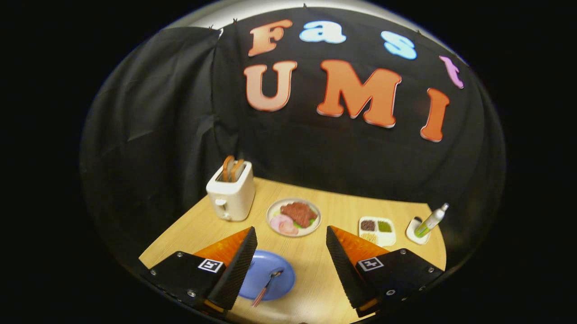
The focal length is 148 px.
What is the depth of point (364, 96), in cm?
51.7
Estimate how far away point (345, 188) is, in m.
0.784
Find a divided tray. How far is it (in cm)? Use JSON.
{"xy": [378, 229], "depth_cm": 40.5}
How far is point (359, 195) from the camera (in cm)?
76.6
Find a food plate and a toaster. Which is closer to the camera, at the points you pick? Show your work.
Food plate: pixel (293, 217), depth ≈ 47.0 cm
Toaster: pixel (230, 193), depth ≈ 37.8 cm
Compare the depths: 37.8 < 47.0
Closer: toaster
